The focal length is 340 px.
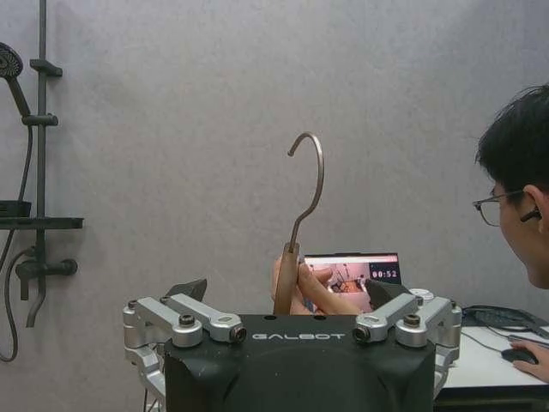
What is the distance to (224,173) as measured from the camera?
1.248 meters

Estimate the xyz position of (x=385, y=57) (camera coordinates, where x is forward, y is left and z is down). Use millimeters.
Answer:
(1275, -429, -576)

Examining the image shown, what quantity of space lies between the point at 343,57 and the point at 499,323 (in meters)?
1.088

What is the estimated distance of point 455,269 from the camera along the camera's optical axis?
127.8 cm

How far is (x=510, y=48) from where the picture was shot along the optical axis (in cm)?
129.0

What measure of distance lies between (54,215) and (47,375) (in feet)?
1.898

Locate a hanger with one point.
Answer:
(287, 279)

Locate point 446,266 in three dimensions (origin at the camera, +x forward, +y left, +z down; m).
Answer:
(1.276, -0.659, 0.218)

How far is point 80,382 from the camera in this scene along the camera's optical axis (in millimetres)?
1218

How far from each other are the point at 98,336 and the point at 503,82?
1792mm

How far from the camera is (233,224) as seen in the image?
1.247 m

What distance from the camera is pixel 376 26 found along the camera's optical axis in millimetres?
1275

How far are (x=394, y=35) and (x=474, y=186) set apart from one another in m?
0.652

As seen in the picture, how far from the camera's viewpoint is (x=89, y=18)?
48.80 inches

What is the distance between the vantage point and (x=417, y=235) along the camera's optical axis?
1.272 meters
